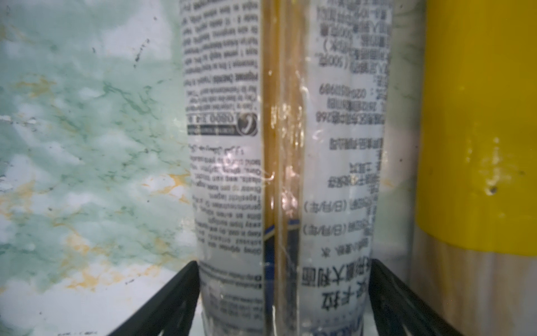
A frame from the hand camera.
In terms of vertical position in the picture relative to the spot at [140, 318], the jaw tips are further up.
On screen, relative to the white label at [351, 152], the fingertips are lower.
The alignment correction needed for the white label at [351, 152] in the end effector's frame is 2.2 centimeters right and 6.5 centimeters up.
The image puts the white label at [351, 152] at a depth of 5.9 centimeters.
